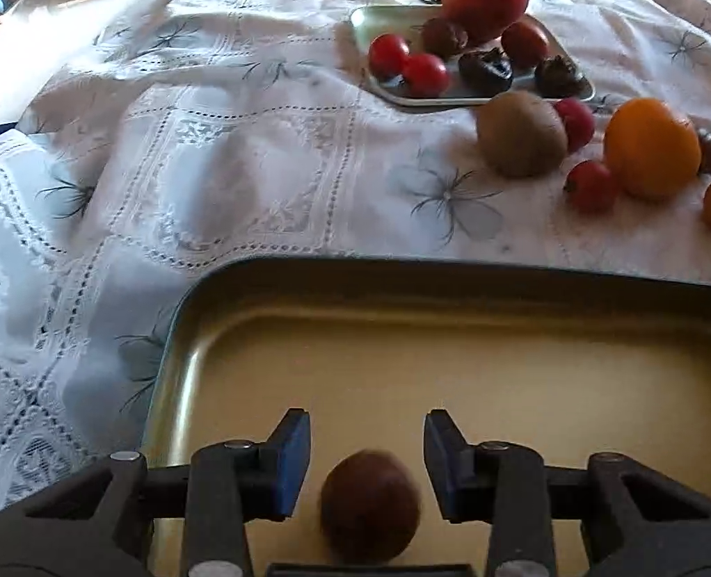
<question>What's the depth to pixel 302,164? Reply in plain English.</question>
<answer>That's 29.7 centimetres.</answer>
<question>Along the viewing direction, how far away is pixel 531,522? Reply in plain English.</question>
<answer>Approximately 7.1 centimetres.</answer>
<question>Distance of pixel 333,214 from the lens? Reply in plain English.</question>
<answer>Depth: 26.5 centimetres.</answer>
